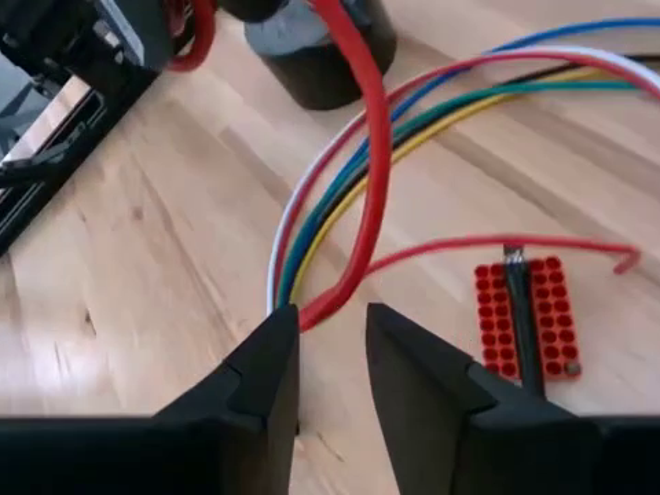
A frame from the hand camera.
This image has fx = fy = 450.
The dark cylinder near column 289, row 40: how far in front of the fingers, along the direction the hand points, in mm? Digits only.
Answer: 260
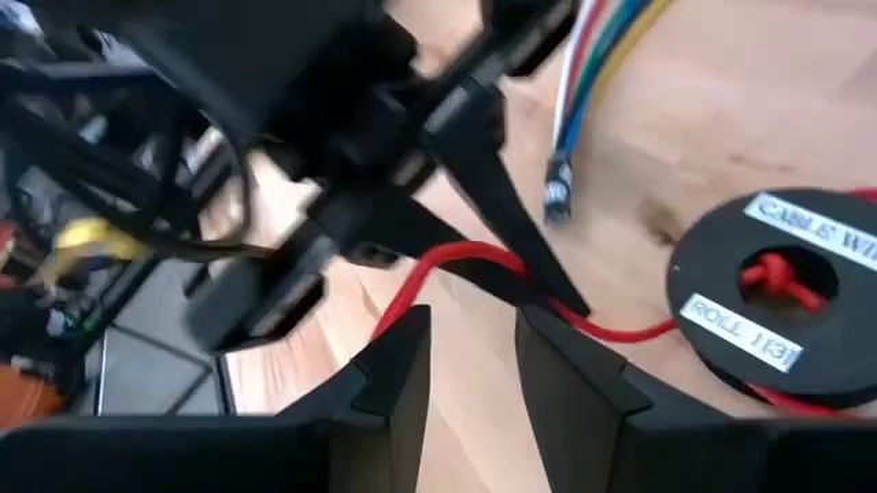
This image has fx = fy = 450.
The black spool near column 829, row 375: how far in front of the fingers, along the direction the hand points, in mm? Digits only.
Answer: 6
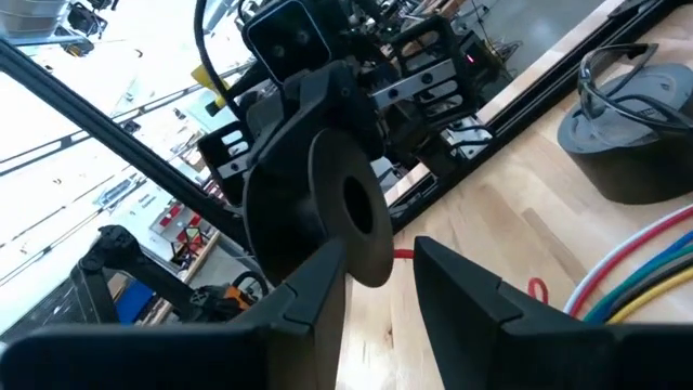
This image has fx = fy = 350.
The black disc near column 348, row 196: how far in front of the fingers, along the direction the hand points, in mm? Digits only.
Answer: 44
